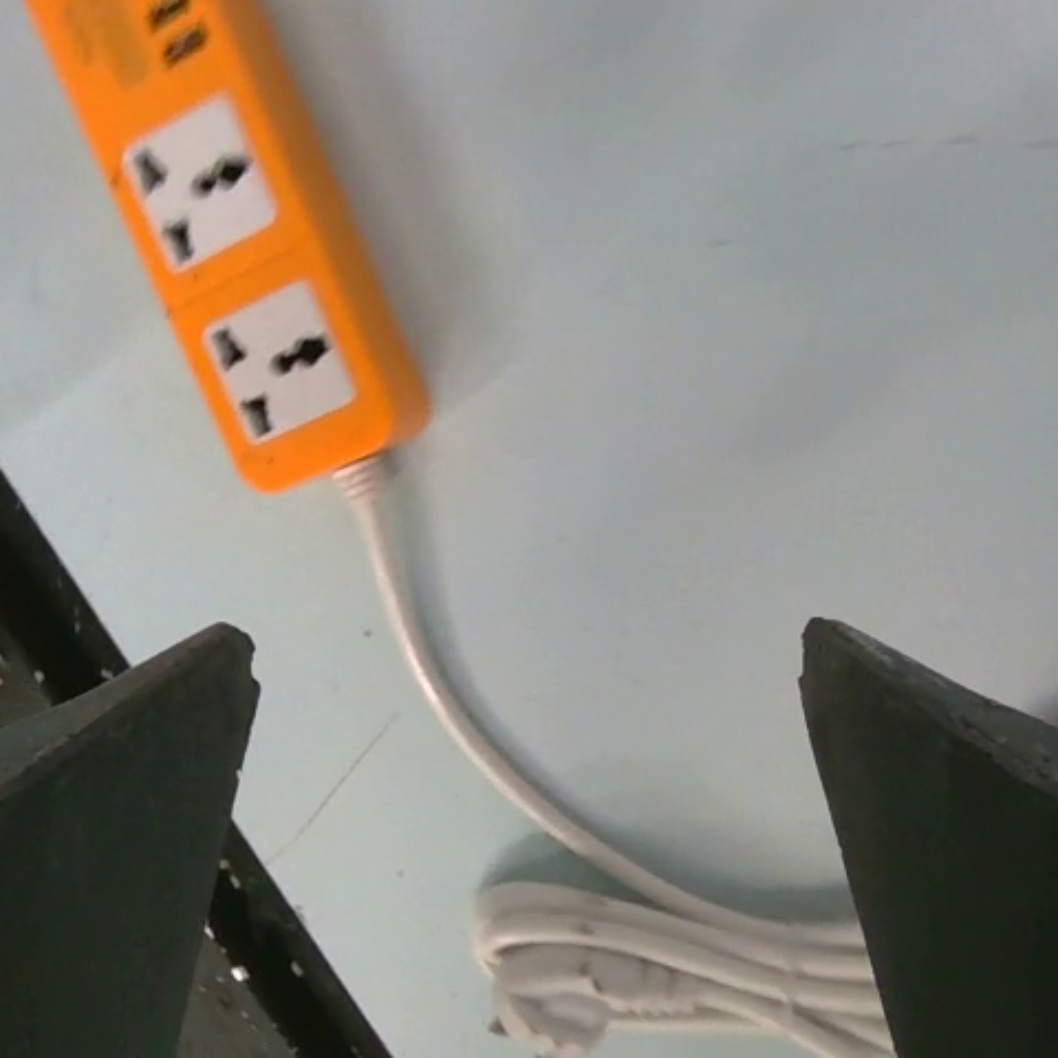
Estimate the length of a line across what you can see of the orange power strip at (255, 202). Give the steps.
Physical size ≈ 5.4 cm
Opposite edges: (142, 253), (329, 170)
Size in pixels = √((329 - 142)² + (253 - 170)²) = 205 px
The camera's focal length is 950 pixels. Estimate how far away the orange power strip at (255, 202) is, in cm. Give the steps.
Depth = focal length · physical size / size in pixels = 950 · 5.4 / 205 = 25.0 cm
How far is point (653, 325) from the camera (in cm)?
25.9
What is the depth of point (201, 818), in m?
0.125
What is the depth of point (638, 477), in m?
0.269
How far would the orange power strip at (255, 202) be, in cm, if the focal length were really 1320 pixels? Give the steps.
Depth = focal length · physical size / size in pixels = 1320 · 5.4 / 205 = 34.8 cm
